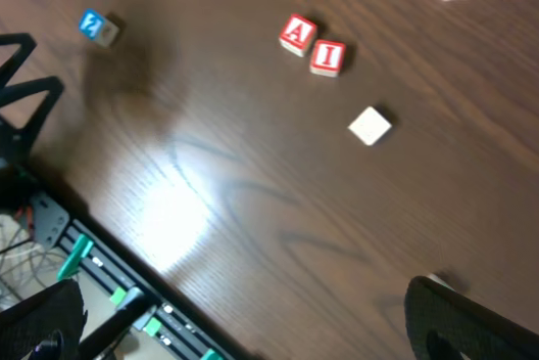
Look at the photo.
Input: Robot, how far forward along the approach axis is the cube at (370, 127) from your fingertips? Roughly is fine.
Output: Approx. 27 centimetres.
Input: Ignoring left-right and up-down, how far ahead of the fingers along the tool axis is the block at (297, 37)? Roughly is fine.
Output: Approx. 32 centimetres.
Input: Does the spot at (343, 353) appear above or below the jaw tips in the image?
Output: Below.
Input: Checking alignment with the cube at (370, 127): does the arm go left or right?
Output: Right.
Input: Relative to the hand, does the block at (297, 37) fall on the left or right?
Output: Right.
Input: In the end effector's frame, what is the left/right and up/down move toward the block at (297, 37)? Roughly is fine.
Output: 6 centimetres to the right, 7 centimetres up.
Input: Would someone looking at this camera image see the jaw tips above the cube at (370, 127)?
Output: No.
